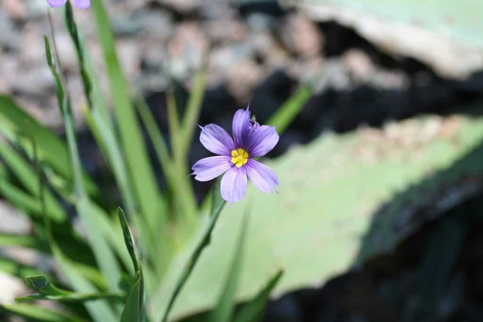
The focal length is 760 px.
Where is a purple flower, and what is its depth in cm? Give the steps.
Location: (237, 156)
Opposite edges: (222, 197), (249, 111)
Apparent size = sqrt((249 - 222)^2 + (197 - 111)^2) = 90 px
Real size: about 1.8 cm
Depth = focal length * real size / apparent size = 760 * 1.8 / 90 = 15.2 cm
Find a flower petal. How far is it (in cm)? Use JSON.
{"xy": [211, 167], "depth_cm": 15.4}
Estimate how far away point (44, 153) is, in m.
0.234
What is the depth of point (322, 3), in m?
0.202
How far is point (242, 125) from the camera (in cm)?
15.5
